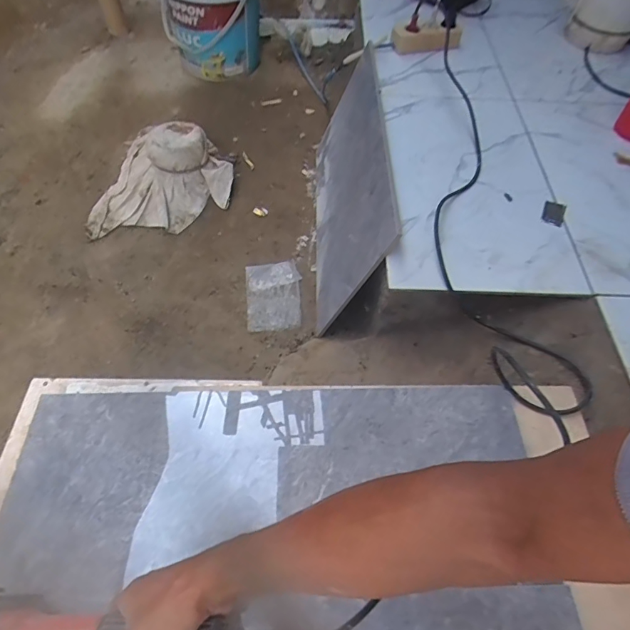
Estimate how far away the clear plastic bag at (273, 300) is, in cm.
92.4
